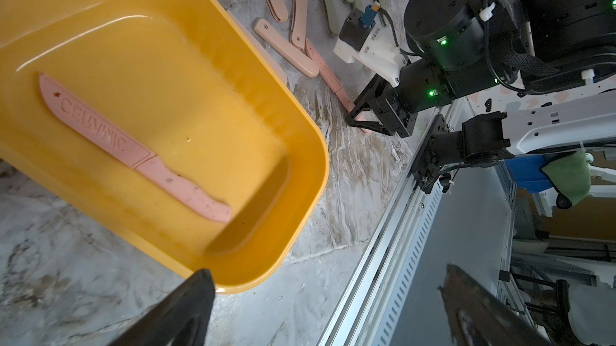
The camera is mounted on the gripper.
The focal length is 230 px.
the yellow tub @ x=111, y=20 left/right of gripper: Left.
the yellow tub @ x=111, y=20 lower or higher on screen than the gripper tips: Higher.
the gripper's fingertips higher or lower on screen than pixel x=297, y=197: Lower.
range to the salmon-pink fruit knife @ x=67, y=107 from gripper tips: 221 millimeters.
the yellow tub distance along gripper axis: 157 millimeters.
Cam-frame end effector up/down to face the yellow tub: Up.
